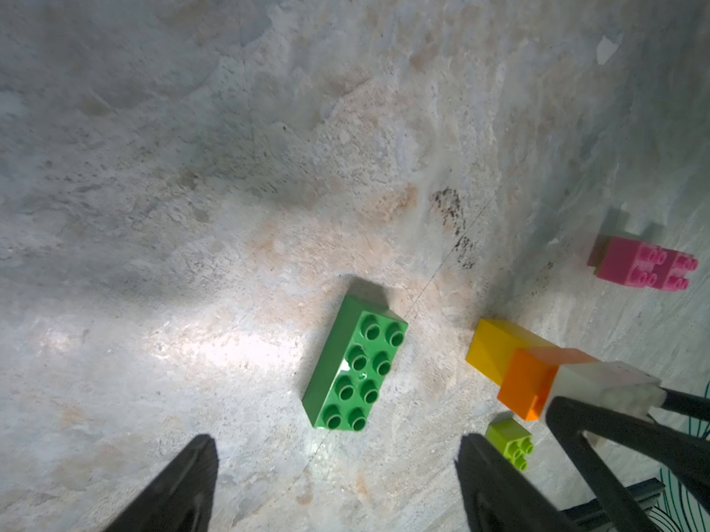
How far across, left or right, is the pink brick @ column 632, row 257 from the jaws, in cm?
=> Right by 21.7 centimetres
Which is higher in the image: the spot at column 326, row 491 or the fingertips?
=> The fingertips
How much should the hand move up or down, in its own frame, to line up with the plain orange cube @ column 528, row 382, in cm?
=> Down by 4.6 centimetres
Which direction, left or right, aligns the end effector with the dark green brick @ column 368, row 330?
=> Right
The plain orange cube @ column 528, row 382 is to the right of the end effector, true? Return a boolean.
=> True
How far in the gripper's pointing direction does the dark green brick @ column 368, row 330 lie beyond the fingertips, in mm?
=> About 66 millimetres
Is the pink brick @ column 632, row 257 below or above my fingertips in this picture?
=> Above
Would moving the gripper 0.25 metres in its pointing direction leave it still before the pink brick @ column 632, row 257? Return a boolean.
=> False
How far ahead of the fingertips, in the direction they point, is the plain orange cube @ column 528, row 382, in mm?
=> About 69 millimetres
